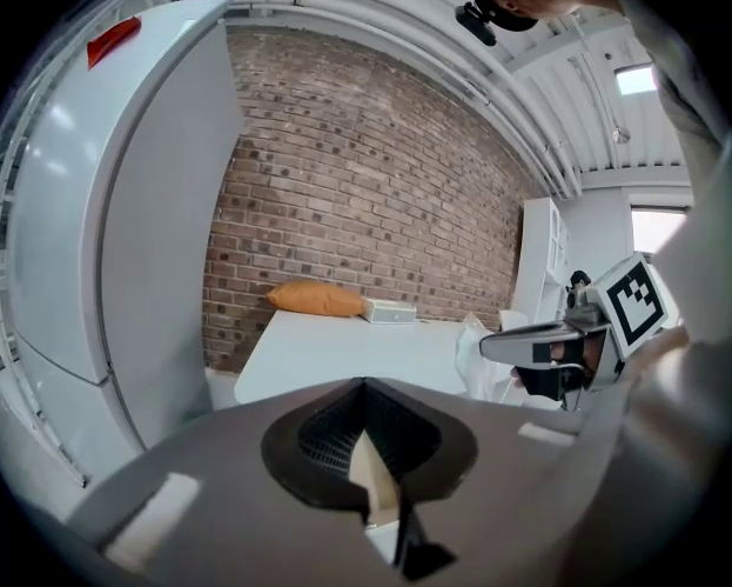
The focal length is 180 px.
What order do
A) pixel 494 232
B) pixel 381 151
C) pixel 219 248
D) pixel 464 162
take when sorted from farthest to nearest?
pixel 494 232 > pixel 464 162 > pixel 381 151 > pixel 219 248

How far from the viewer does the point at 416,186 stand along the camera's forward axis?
0.91 m

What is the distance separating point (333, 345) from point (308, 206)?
62.1 cm

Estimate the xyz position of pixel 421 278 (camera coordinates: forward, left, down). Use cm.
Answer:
(101.4, -32.4, -9.0)

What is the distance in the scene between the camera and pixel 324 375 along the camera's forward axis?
1.030 ft

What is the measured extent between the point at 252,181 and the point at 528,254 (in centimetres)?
206.9

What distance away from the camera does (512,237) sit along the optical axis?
1.35 metres

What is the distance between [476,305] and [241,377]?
148.0 centimetres

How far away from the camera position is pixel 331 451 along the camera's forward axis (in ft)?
0.22

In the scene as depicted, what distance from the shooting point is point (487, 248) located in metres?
1.21

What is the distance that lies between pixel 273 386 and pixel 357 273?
680mm

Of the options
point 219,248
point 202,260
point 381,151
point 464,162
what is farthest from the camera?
point 464,162

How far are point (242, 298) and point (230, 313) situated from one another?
93 mm

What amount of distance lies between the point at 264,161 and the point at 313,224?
0.37m

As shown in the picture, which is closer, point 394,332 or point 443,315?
point 394,332

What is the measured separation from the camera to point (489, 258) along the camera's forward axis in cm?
123.8

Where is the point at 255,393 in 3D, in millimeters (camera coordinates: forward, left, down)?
(220, 165, 150)

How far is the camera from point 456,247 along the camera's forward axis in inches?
42.63

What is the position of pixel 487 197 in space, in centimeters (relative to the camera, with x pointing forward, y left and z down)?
(114.2, -95.3, -76.2)

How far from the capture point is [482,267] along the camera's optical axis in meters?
1.22

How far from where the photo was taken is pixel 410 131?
835 mm

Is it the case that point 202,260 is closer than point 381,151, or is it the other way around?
point 202,260
